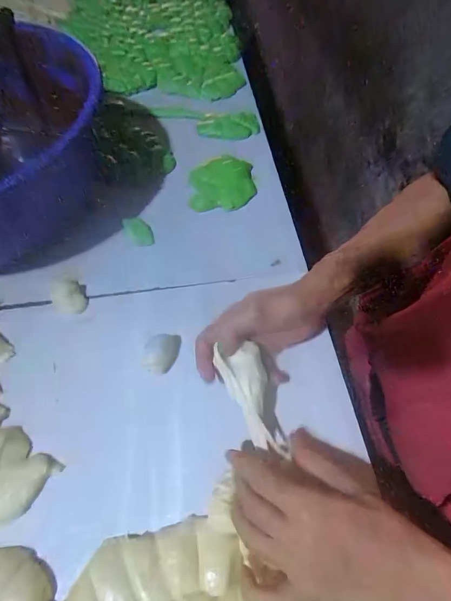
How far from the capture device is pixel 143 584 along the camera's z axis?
11.08 inches

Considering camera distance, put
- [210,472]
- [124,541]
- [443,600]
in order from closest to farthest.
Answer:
[443,600] → [124,541] → [210,472]

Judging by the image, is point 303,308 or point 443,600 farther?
point 303,308

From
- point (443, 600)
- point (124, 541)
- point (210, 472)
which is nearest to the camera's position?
point (443, 600)

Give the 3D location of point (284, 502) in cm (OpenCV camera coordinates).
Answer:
(4.4, 15.1, 26.1)

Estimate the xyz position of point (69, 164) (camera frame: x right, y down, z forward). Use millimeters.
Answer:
(-210, -184, 469)

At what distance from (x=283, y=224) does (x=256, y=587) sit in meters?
0.475

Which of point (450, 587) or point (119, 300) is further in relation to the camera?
point (119, 300)

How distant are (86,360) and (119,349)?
1.64 inches

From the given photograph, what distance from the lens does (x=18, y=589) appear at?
0.943 feet

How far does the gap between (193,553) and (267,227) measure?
1.522 feet

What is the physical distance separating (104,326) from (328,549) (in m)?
0.336

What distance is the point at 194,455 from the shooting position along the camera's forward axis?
44.8 centimetres

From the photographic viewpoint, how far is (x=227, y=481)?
32.3 centimetres

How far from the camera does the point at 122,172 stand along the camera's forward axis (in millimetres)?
530

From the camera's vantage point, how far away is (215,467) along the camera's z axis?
0.443 metres

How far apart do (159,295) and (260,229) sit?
0.764 feet

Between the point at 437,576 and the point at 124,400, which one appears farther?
the point at 124,400

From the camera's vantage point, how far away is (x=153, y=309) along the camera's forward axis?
46.4cm

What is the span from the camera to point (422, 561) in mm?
236

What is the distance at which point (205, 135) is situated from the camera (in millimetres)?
647

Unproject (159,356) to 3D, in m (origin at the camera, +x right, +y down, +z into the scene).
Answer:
(-0.073, 0.062, 0.383)

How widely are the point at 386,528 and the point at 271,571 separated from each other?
89 mm
